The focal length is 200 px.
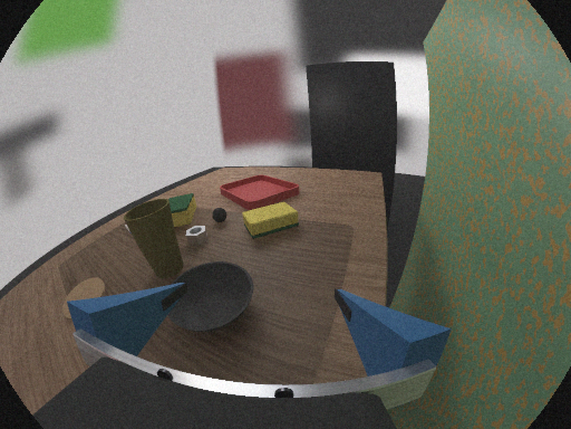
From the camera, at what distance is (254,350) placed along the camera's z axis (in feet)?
0.530

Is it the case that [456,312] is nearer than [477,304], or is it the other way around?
[477,304]

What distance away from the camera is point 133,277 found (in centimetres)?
25.5

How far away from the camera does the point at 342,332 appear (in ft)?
0.568

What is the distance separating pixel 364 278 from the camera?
0.239m

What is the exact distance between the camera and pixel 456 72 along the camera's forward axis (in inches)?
10.14

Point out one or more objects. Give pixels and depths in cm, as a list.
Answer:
- bowl [212, 296]: 22.4 cm
- cup [156, 236]: 22.7 cm
- tray [259, 190]: 58.8 cm
- nut [199, 237]: 33.7 cm
- sponge [270, 219]: 34.9 cm
- coaster [84, 293]: 20.0 cm

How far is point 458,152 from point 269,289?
1.629ft

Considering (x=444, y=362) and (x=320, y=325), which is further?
(x=444, y=362)

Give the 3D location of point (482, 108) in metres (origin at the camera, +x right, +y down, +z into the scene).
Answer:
(0.353, -0.189, 0.198)

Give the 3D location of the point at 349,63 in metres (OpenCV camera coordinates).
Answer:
(0.500, -1.178, 1.202)

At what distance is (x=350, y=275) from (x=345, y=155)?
4.888 ft

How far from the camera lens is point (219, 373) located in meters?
0.136

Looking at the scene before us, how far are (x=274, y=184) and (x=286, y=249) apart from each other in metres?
0.348

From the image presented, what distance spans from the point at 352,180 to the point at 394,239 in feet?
4.891

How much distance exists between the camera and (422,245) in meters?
0.606

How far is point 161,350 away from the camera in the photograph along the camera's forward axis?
151 millimetres

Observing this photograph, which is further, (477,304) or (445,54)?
(445,54)
